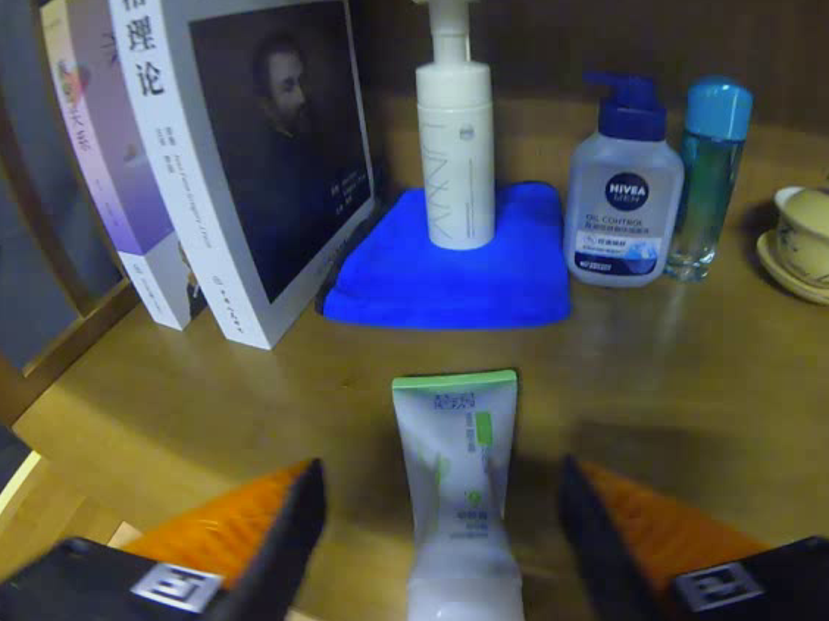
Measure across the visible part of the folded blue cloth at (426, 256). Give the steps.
True span ~ 12.3 cm
Opposite edges: (350, 256), (563, 256)
Span in pixels = 563 - 350 = 213 px
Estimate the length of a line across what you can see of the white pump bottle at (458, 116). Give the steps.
True span ~ 4.1 cm
Opposite edges: (418, 119), (493, 115)
Span in pixels = sqrt((493 - 418)**2 + (119 - 115)**2) = 75 px
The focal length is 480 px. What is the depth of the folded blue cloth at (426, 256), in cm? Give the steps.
Depth = focal length * true span / span in pixels = 480 * 12.3 / 213 = 27.7 cm
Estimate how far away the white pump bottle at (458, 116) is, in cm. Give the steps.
Depth = focal length * true span / span in pixels = 480 * 4.1 / 75 = 26.2 cm
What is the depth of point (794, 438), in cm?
17.0
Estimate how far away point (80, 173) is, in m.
0.228
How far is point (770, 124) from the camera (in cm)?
27.5
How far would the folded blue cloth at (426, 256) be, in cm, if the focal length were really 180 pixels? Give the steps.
Depth = focal length * true span / span in pixels = 180 * 12.3 / 213 = 10.4 cm
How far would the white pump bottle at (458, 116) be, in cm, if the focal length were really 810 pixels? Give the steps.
Depth = focal length * true span / span in pixels = 810 * 4.1 / 75 = 44.3 cm
